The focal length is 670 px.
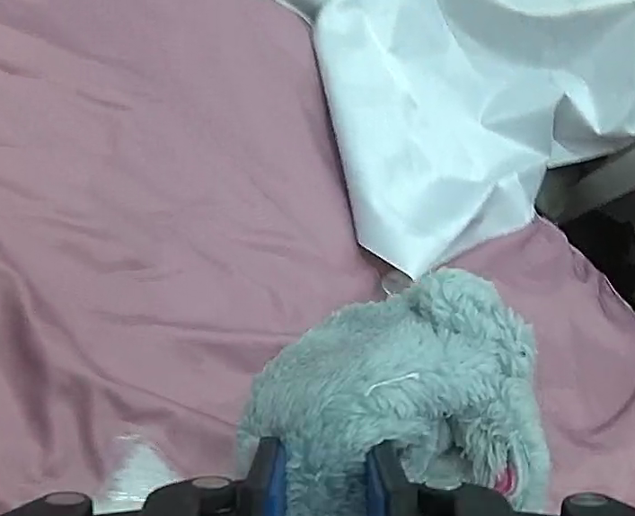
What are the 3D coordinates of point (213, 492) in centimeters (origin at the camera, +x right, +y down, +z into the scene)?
(-1.7, 3.7, 10.2)

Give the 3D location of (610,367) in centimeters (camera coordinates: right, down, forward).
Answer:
(21.6, 7.9, 45.6)

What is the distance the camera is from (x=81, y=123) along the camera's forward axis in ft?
1.25

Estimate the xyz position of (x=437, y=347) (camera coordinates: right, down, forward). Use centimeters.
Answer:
(3.1, 2.3, 16.8)

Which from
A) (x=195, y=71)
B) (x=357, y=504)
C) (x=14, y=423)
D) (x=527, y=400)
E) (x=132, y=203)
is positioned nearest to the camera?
(x=357, y=504)

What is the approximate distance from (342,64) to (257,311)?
0.23m

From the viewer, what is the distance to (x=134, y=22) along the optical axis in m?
0.45

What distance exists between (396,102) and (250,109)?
0.12 meters

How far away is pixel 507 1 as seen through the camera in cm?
57.4

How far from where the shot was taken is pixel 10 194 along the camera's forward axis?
1.090 feet

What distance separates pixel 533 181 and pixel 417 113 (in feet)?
0.41

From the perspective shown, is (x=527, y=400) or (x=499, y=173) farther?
(x=499, y=173)

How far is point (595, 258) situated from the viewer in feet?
3.04

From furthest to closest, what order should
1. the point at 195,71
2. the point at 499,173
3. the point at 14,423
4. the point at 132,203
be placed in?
the point at 499,173
the point at 195,71
the point at 132,203
the point at 14,423

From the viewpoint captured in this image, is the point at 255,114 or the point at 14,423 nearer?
the point at 14,423

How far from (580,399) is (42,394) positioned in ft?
1.11

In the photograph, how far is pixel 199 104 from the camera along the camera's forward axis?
1.416ft

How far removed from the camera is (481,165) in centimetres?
53.2

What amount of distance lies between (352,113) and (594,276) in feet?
0.75

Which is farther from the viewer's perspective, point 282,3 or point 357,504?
point 282,3

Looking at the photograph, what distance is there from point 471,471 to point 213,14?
429mm

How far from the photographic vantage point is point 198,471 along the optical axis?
29.0cm

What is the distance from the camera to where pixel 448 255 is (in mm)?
436
